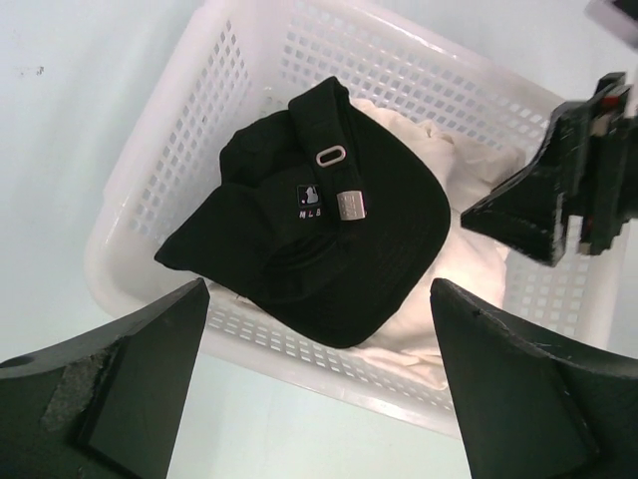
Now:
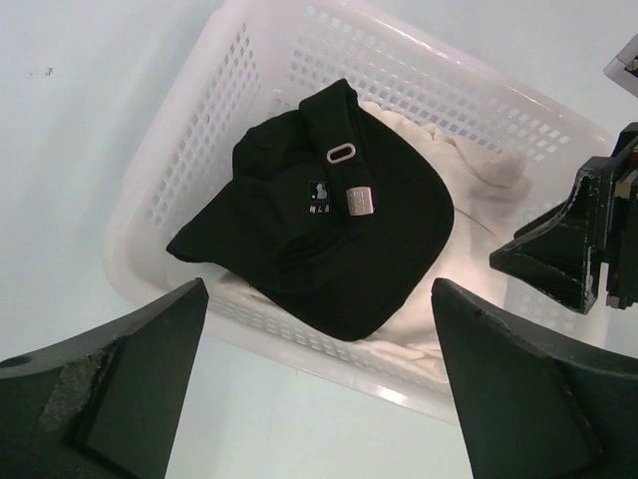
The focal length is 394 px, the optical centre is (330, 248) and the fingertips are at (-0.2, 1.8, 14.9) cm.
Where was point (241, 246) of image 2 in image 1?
[229, 255]
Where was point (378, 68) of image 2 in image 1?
[371, 63]
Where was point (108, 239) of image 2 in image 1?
[90, 253]
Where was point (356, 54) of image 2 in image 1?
[348, 49]
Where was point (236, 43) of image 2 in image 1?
[221, 42]
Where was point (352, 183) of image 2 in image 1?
[342, 186]
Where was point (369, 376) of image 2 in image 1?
[360, 388]
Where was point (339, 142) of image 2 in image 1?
[328, 144]
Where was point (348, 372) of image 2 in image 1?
[338, 384]
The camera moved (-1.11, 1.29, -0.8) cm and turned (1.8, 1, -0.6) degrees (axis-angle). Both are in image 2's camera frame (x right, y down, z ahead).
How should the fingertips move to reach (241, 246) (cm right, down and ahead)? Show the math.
In image 1: (229, 255)
Lens distortion: small
Without the rotation = (229, 255) rotated by (-1.8, -1, 0.6) degrees = (221, 266)
Shift in x = 221 - 241 = -20 px
Pixels from centre = 221 - 330 = -109 px
Depth = (focal length * move right - pixels from centre * move ahead) / shift = (394 * (-1.11) - (-109) * (-0.8)) / (-20) = (-437.34 - 87.2) / (-20) = -524.54 / (-20) = 26.2 cm
Right of the camera = (x - centre x) * depth / focal length = (241 - 330) * 26.2 / 394 = -5.9 cm
Down from the camera = (y - centre y) * depth / focal length = (246 - 248) * 26.2 / 394 = -0.1 cm
Offset = (right, down, depth) - fingertips = (-5.9, -0.1, 26.2) - (-0.2, 1.8, 14.9) = (-5.7, -1.9, 11.3) cm
Between the fingers? no
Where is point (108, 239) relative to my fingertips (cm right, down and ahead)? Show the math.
In image 1: (90, 253)
Lens distortion: small
Without the rotation = (90, 253) rotated by (-1.8, -1, 0.6) degrees = (80, 263)
Shift in x = 80 - 108 = -28 px
Pixels from centre = 80 - 330 = -250 px
Depth = (focal length * move right - pixels from centre * move ahead) / shift = (394 * (-1.11) - (-250) * (-0.8)) / (-28) = (-437.34 - 200) / (-28) = -637.34 / (-28) = 22.8 cm
Right of the camera: about -13.2 cm
Down from the camera: about -0.5 cm
Offset = (right, down, depth) - fingertips = (-13.2, -0.5, 22.8) - (-0.2, 1.8, 14.9) = (-13.0, -2.3, 7.9) cm
Between the fingers? no
